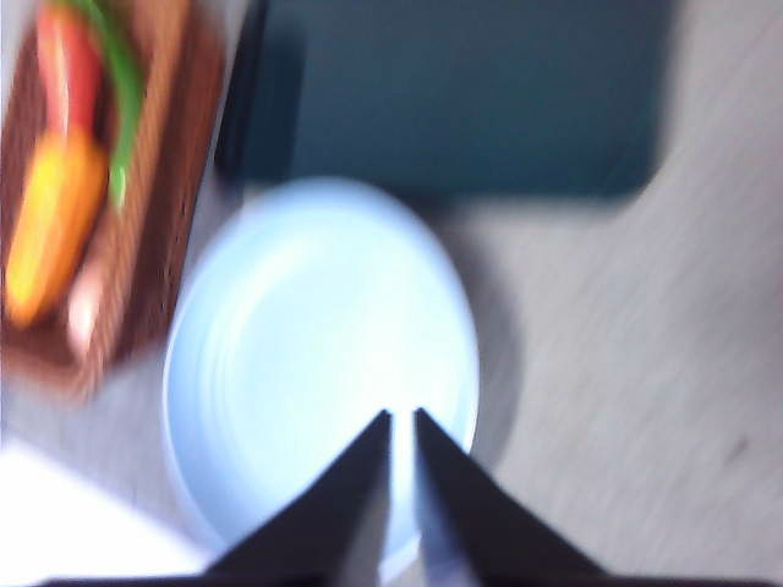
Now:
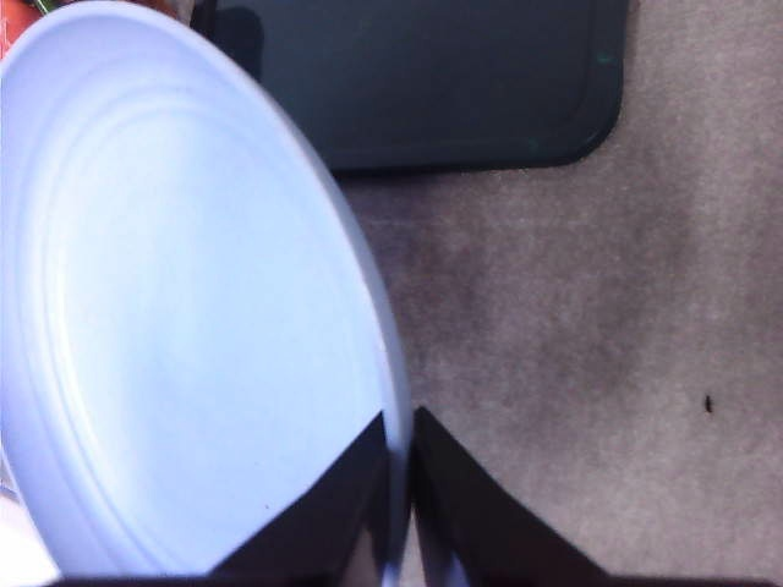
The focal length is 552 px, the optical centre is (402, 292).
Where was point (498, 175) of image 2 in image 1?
[538, 216]
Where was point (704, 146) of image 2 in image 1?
[744, 204]
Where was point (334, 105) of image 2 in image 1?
[379, 130]
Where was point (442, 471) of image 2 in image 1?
on the gripper
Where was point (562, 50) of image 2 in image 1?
[608, 97]
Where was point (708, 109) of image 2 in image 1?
[751, 168]
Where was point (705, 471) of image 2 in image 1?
[724, 518]
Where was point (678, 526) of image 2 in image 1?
[695, 568]
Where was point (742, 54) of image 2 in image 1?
out of view
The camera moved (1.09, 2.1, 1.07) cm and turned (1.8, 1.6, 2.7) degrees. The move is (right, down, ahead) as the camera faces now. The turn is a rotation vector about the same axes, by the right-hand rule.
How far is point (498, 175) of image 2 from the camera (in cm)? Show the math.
In image 1: (538, 216)
Lens distortion: small
Without the rotation = (538, 216) rotated by (-1.8, -1.6, -2.7) degrees = (518, 228)
Disparity in y = 228 - 175 = 53 px
Pixels from centre = 228 - 292 = -64 px
Depth = (focal length × move down - pixels from centre × move ahead) / disparity = (552 × 2.1 - (-64) × 1.07) / 53 = (1159.2 - (-68.48)) / 53 = 1227.68 / 53 = 23.2 cm
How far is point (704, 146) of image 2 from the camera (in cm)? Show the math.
In image 1: (744, 204)
Lens distortion: small
Without the rotation = (744, 204) rotated by (-1.8, -1.6, -2.7) degrees = (717, 208)
Disparity in y = 208 - 146 = 62 px
Pixels from centre = 208 - 292 = -84 px
Depth = (focal length × move down - pixels from centre × move ahead) / disparity = (552 × 2.1 - (-84) × 1.07) / 62 = (1159.2 - (-89.88)) / 62 = 1249.08 / 62 = 20.1 cm
